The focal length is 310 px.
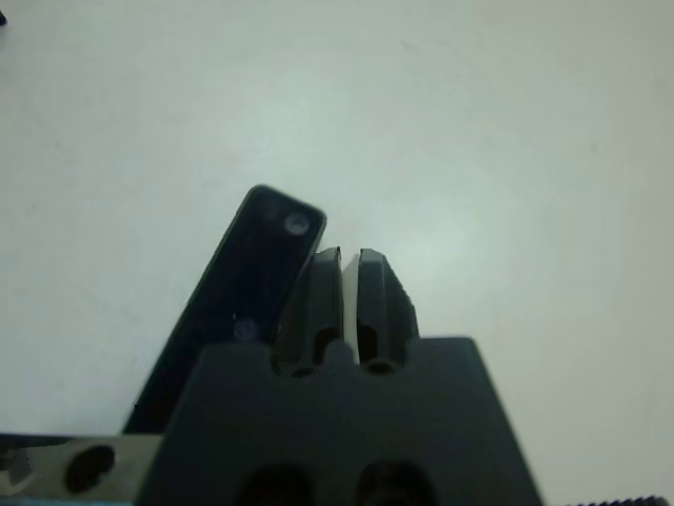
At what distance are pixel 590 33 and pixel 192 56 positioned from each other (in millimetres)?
200

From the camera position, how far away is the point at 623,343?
0.12m

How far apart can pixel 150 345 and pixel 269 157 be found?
0.259ft

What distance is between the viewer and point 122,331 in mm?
102

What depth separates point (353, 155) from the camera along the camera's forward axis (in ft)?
0.42

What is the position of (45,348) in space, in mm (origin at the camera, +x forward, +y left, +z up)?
(98, 97, -25)

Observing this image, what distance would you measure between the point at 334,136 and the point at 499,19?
111 mm

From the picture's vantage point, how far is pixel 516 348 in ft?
0.39

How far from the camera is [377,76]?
137mm

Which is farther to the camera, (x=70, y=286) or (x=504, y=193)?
(x=504, y=193)

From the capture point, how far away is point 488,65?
146mm

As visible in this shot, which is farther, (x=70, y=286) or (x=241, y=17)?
(x=241, y=17)

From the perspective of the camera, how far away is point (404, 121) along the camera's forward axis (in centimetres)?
13.3

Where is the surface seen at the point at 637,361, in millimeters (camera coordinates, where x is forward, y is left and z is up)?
(124, -118, -37)

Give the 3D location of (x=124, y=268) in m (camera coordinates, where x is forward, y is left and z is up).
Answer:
(0.106, 0.076, 0.001)

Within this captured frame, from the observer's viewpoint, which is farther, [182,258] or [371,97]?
[371,97]

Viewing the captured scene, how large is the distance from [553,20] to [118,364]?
24.9cm

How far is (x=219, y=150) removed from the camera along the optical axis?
12.0cm

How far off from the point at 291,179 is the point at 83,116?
8.2cm

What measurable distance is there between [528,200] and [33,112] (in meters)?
0.20

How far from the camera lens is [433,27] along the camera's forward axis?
14.7 cm
